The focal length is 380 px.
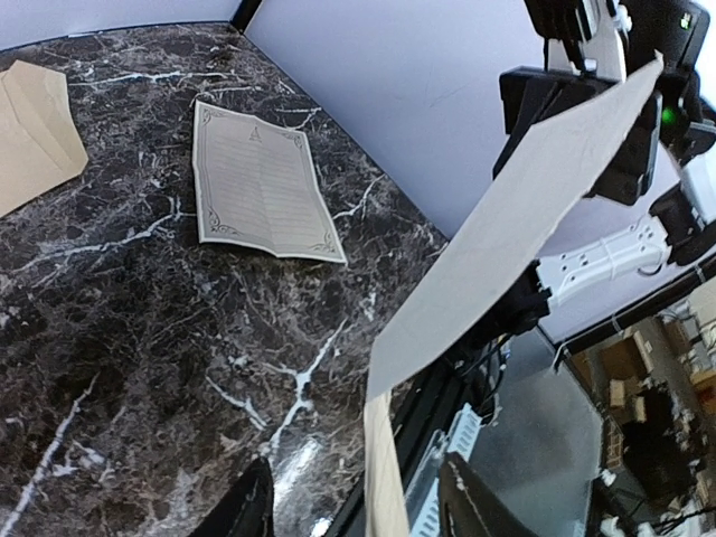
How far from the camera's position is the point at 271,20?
0.703 metres

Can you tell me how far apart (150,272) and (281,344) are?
14.9cm

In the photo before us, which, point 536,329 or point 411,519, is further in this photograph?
point 536,329

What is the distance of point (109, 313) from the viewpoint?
0.290 meters

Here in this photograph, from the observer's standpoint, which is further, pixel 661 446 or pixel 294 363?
pixel 661 446

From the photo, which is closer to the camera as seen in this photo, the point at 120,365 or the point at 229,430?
the point at 120,365

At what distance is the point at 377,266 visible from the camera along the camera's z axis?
1.751 feet

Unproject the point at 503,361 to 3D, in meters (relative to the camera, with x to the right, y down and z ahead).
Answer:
(0.247, 0.146, 0.566)

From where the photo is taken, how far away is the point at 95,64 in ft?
1.328

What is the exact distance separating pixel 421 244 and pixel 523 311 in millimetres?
218

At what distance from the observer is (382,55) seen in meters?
0.639

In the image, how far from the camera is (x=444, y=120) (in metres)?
0.646

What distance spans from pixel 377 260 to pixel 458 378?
0.667ft

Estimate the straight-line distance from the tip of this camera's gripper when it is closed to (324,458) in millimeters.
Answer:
282

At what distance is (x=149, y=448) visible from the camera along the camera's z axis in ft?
0.840

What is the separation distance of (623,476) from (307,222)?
135.55 inches

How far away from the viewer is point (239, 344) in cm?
35.6

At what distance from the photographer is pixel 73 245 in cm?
29.5

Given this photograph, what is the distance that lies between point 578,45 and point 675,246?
0.374 meters

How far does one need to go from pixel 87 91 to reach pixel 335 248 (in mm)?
390

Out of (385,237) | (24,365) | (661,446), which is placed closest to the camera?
(24,365)

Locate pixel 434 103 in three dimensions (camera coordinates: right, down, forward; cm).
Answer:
(15.6, -30.1, 63.9)

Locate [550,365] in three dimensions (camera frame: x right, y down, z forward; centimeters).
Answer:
(41.7, 19.6, 70.1)

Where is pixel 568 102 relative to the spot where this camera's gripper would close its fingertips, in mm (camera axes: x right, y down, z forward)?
(112, -141, 71)

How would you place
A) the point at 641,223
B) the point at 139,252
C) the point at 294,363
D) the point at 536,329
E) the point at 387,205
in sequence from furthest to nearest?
1. the point at 536,329
2. the point at 387,205
3. the point at 641,223
4. the point at 294,363
5. the point at 139,252

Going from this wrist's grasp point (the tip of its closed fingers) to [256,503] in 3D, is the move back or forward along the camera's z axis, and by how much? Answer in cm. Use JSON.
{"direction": "back", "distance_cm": 2.2}

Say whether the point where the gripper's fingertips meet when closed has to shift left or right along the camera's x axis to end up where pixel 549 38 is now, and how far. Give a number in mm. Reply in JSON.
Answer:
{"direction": "right", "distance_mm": 110}
